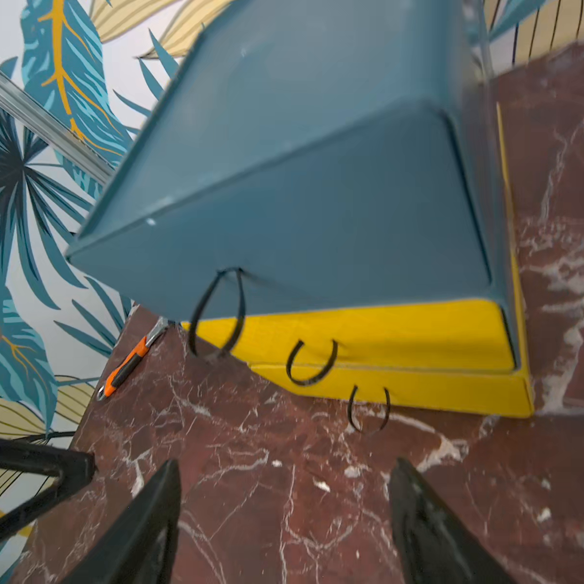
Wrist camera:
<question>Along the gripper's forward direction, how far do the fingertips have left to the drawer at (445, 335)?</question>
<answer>~0.056 meters</answer>
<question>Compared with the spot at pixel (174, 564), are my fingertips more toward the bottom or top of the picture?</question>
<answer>top</answer>
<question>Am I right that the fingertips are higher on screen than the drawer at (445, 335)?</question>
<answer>no</answer>
